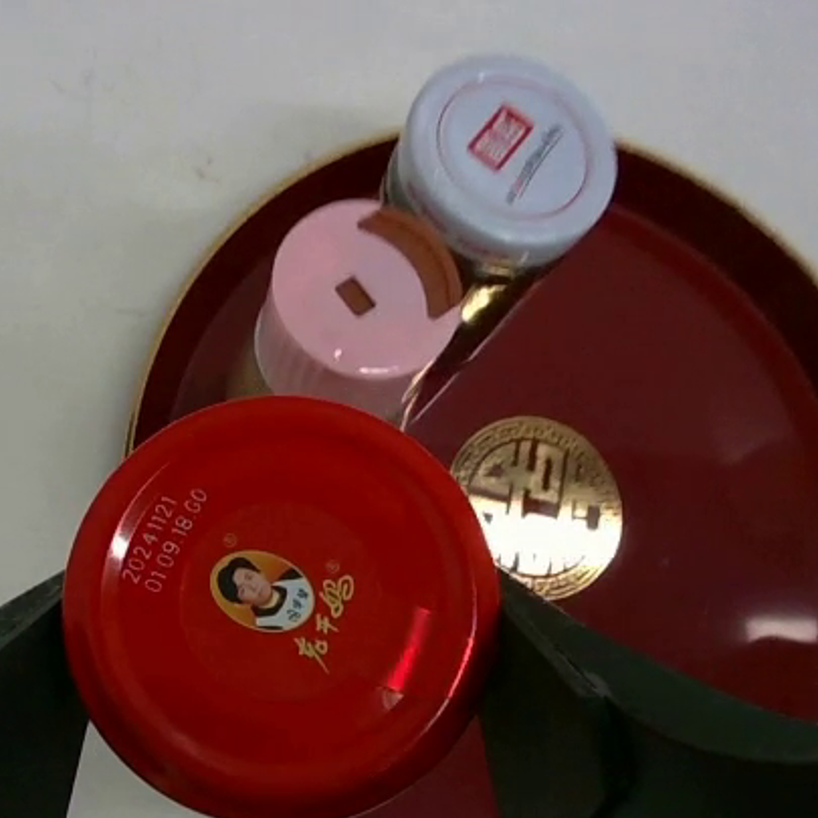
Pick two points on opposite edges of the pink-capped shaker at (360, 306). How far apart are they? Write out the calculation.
Physical size: about 4.5 cm
Edges: (270, 281), (453, 332)
Size in the image = sqrt((453 - 270)^2 + (332 - 281)^2) = 190 px
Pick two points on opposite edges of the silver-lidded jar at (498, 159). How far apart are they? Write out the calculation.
Physical size: about 6.0 cm
Edges: (421, 91), (585, 235)
Size in the image = sqrt((585 - 421)^2 + (235 - 91)^2) = 218 px
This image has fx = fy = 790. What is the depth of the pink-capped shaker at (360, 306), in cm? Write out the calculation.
Depth = focal length * physical size / size in the image = 790 * 4.5 / 190 = 18.7 cm
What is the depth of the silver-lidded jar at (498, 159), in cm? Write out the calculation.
Depth = focal length * physical size / size in the image = 790 * 6.0 / 218 = 21.7 cm
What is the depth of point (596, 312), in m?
0.32
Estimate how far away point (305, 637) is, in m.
0.11
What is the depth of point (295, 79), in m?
0.32
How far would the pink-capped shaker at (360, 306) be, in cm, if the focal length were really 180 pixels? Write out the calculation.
Depth = focal length * physical size / size in the image = 180 * 4.5 / 190 = 4.3 cm
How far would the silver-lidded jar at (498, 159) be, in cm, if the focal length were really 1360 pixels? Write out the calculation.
Depth = focal length * physical size / size in the image = 1360 * 6.0 / 218 = 37.4 cm
